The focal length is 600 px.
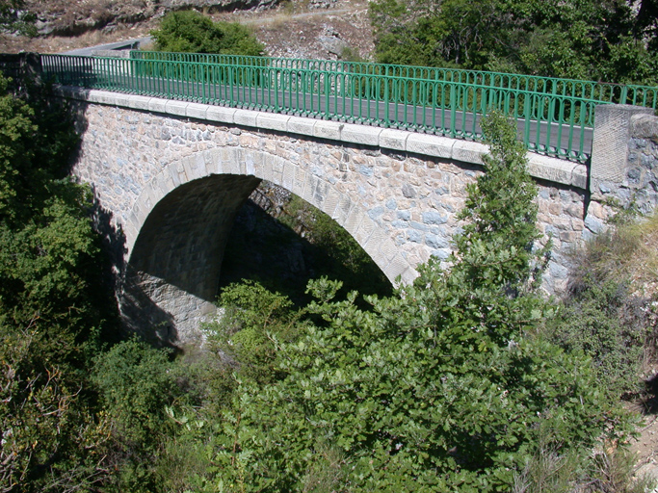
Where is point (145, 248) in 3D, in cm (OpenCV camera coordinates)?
(-395, 5, 1288)

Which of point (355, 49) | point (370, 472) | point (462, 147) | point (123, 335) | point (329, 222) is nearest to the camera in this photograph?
point (370, 472)

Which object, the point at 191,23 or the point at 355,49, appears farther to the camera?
the point at 355,49

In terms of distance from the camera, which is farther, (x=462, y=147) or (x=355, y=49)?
(x=355, y=49)

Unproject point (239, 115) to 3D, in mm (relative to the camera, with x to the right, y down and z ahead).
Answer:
(-1375, -2019, 9156)

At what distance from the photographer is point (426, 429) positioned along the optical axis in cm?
458

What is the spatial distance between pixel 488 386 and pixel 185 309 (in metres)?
11.3

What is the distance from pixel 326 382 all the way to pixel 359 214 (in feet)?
10.5

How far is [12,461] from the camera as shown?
7391mm

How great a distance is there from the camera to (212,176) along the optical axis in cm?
1056

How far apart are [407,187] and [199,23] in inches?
608

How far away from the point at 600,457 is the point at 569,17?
37.4ft

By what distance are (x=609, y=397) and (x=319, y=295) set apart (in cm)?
260

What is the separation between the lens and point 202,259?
14.6 metres

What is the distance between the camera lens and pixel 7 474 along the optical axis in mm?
7387

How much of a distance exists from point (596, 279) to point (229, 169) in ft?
20.3

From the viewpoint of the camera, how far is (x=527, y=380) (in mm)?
4633

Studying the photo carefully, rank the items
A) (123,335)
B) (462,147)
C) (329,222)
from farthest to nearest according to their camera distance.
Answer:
1. (329,222)
2. (123,335)
3. (462,147)

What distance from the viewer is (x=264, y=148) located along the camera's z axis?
903 centimetres

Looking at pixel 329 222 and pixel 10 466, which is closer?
pixel 10 466

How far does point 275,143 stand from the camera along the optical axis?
884cm

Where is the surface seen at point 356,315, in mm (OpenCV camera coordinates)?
(255, 629, 5449)

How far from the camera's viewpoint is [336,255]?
16.6 meters
